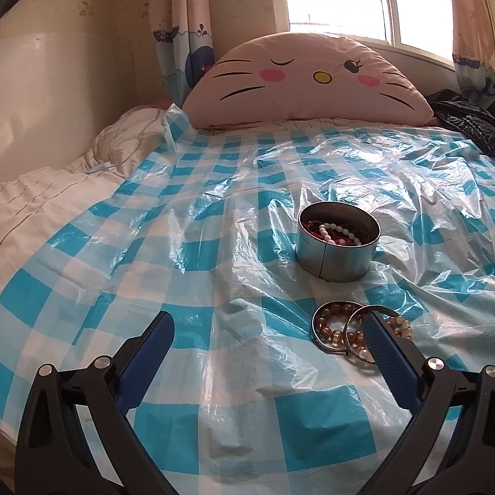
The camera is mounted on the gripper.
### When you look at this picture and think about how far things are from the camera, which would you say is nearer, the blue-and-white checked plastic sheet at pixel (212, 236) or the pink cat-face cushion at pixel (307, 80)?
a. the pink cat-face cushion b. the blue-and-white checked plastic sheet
b.

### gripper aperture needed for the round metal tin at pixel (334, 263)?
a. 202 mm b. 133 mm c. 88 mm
c.

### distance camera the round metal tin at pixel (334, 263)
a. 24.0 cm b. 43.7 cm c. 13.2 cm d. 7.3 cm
a.

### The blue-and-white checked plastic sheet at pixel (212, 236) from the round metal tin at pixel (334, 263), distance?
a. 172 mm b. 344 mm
a.

